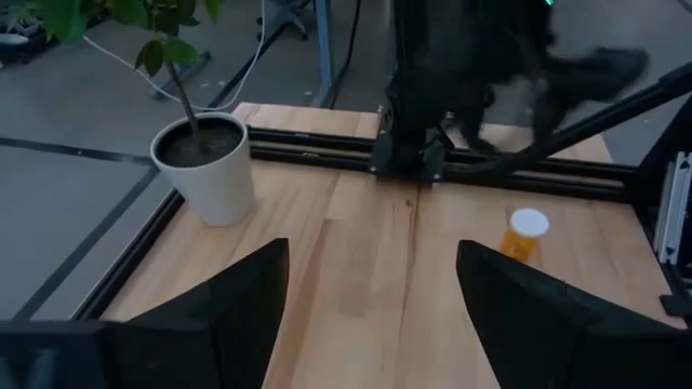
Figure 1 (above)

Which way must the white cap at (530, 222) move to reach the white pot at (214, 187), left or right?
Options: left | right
left

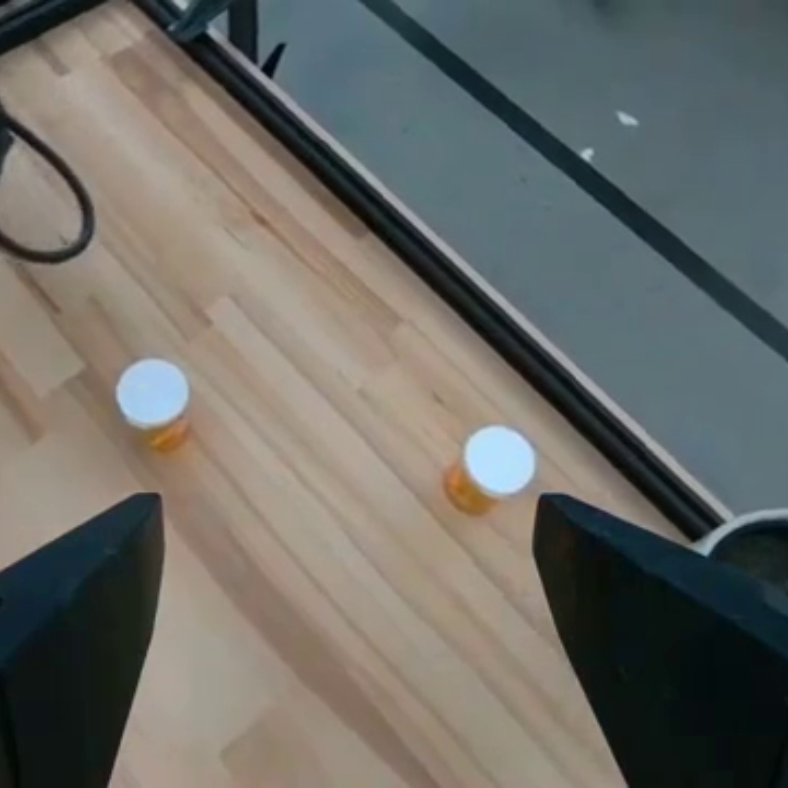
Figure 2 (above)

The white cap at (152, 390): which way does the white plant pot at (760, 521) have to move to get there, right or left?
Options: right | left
left

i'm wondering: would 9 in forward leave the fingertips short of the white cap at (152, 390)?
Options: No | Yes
Yes

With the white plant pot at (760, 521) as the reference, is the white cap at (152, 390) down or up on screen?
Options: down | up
up

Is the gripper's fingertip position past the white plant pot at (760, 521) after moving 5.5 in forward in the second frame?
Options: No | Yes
No

